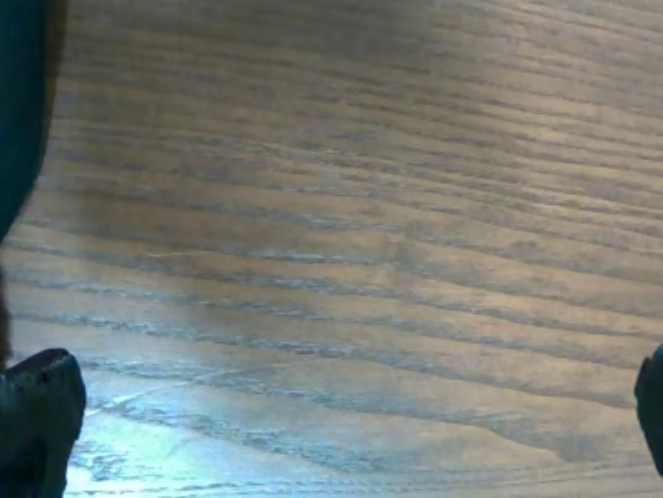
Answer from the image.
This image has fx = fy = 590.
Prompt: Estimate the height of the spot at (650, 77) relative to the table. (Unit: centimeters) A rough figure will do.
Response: 0

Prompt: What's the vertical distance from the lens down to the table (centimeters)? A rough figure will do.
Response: 20

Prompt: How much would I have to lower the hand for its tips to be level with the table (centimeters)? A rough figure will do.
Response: 10

